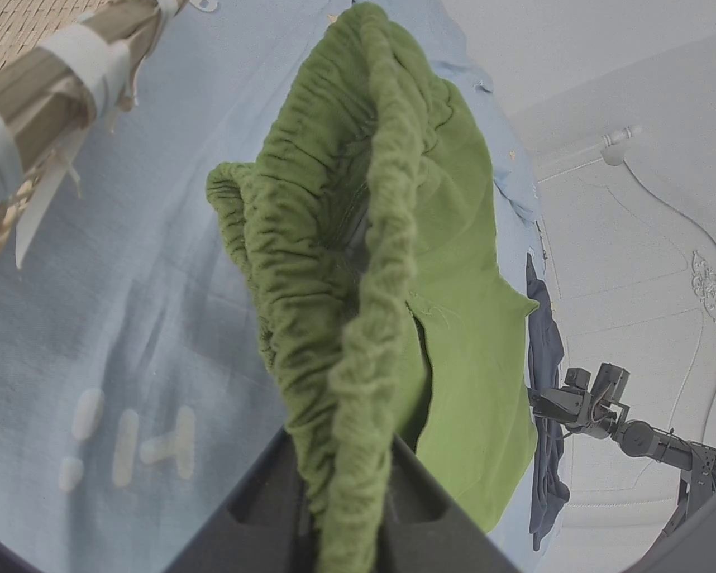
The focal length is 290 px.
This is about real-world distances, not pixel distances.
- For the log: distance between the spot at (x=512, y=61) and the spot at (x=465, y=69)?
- approximately 115.3 centimetres
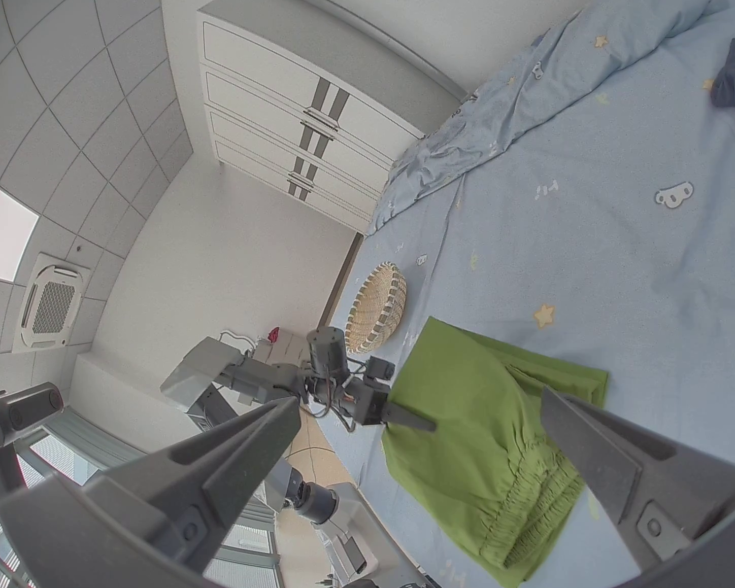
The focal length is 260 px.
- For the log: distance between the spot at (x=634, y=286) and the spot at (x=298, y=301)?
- approximately 368.7 centimetres
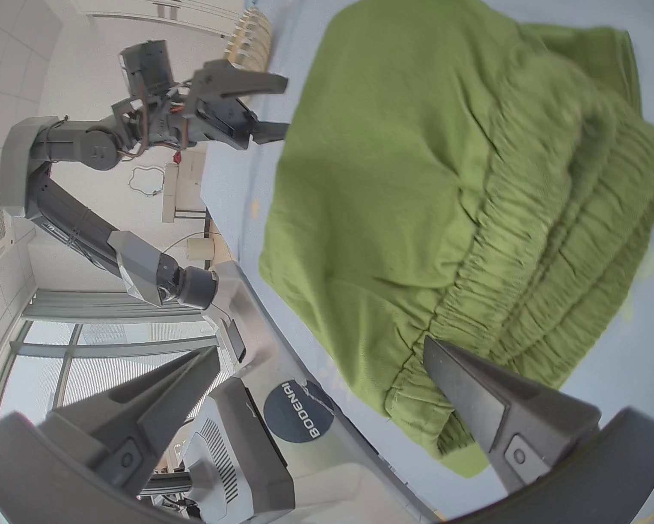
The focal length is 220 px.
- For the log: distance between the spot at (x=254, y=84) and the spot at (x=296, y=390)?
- approximately 31.0 centimetres
